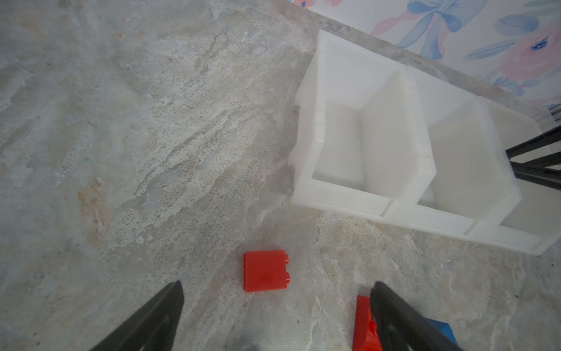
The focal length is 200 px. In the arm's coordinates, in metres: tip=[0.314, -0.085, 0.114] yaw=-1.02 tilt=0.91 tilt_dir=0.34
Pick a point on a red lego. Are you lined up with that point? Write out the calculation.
Red lego: at (266, 275)
Spot straight below the gripper: (247, 285)
Gap right in the picture ≈ 0.016 m
Gap up in the picture ≈ 0.008 m
Picture right, in the arm's axes = (cos(yaw), sin(yaw)) = (cos(-1.02), sin(-1.02)) = (0.523, -0.852)
Picture up, in the arm's axes = (-sin(yaw), cos(yaw)) = (0.852, 0.523)
Move = gap right * picture right + gap up * picture up = 0.016 * (0.523, -0.852) + 0.008 * (0.852, 0.523) = (0.015, -0.009) m
Goal = tip + move = (0.314, -0.085) + (0.015, -0.009) = (0.329, -0.094) m
Distance to move = sqrt(0.015^2 + (-0.009)^2) = 0.017 m
Lined up (within 0.02 m)? 0.017 < 0.02, so yes
